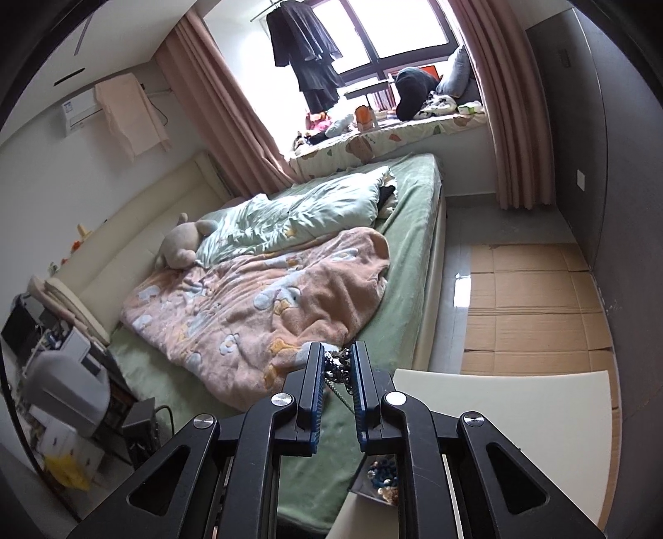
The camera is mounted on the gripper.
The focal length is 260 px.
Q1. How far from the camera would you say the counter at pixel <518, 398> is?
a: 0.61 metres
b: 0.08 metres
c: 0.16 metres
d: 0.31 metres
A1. d

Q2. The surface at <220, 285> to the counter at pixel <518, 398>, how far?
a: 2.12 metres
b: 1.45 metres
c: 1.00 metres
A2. c

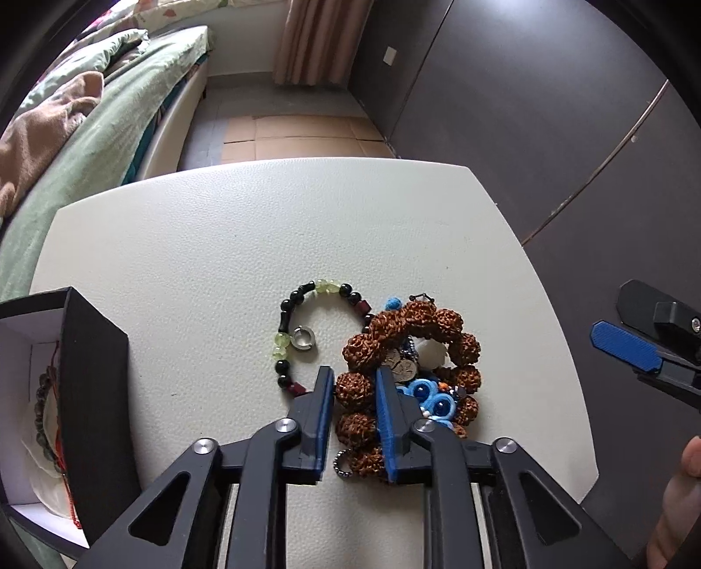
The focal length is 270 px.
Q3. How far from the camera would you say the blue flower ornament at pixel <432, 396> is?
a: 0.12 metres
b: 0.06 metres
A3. a

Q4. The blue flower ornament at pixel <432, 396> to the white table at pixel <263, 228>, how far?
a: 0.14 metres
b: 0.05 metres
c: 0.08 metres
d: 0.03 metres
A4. a

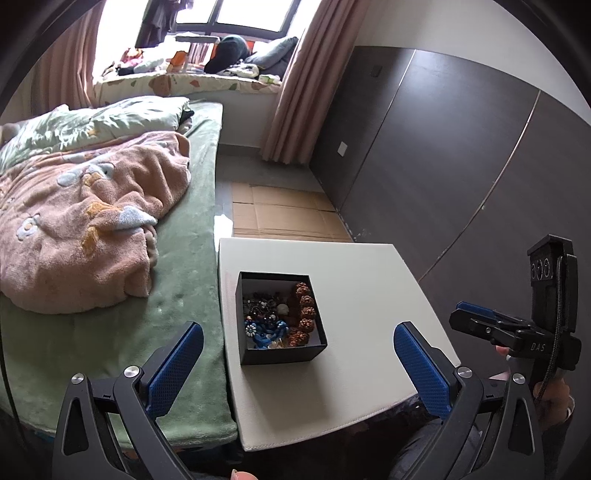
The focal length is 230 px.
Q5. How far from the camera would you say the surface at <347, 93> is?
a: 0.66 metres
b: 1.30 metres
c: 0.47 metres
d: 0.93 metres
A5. b

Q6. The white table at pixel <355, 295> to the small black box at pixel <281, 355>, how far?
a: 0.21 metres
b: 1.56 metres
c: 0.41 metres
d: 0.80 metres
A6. a

